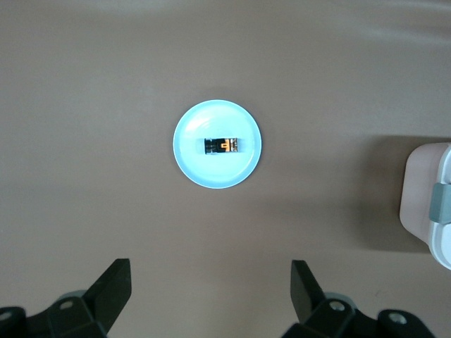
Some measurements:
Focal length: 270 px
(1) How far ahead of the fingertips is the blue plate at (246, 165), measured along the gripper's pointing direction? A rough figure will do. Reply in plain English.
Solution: The along-axis distance from the fingertips to the blue plate at (246, 165) works out to 17 inches.
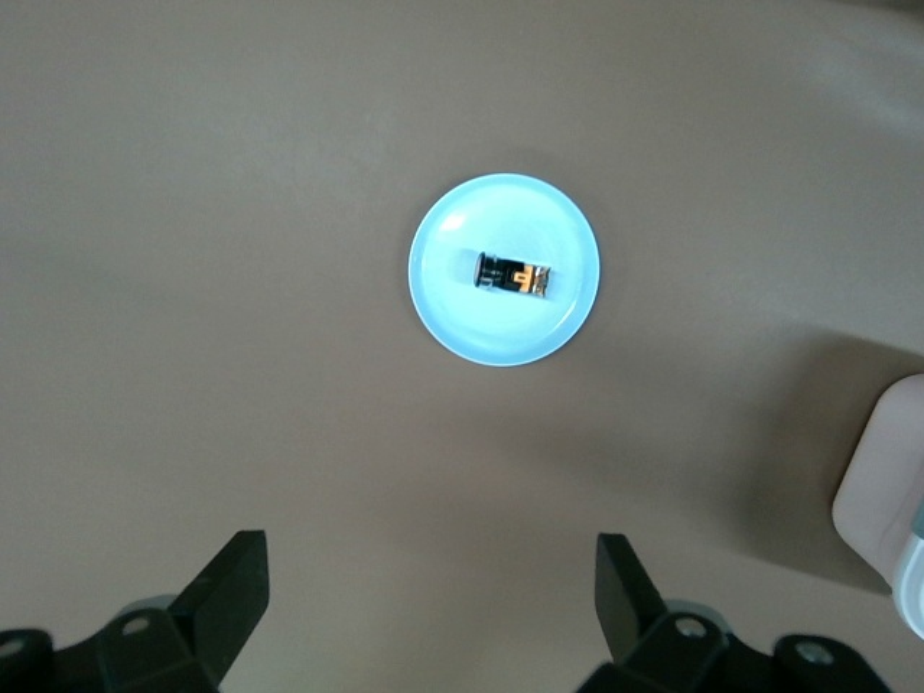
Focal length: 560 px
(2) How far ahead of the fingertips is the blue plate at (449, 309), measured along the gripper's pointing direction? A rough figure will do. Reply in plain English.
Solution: The along-axis distance from the fingertips to the blue plate at (449, 309) works out to 16 inches.
